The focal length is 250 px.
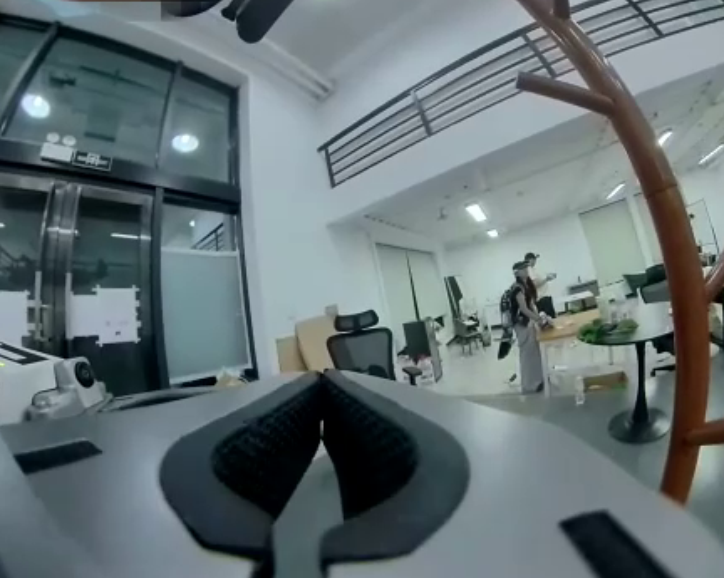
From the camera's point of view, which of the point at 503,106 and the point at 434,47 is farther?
the point at 434,47

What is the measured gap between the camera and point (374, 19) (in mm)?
2731

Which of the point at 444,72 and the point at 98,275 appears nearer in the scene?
the point at 98,275

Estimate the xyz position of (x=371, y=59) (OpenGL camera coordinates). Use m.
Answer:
(0.313, 3.927, -3.364)

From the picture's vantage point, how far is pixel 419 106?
2965 mm

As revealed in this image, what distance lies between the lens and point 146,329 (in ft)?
6.088

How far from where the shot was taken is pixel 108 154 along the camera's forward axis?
1.571 meters

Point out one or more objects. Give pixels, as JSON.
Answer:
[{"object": "stand", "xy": [657, 191]}]

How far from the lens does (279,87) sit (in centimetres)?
332.0

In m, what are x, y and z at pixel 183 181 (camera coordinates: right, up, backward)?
(-1.973, 1.156, -2.221)

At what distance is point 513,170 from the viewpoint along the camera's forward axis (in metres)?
3.089

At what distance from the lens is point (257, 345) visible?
2706 millimetres

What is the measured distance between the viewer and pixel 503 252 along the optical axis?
6544 millimetres

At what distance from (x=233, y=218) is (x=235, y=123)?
5.077 ft

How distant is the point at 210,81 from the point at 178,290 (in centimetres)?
324.0

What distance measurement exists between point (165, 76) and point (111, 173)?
1.870 metres

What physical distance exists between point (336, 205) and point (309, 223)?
525 mm

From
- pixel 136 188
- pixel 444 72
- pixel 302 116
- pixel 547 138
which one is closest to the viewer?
pixel 136 188
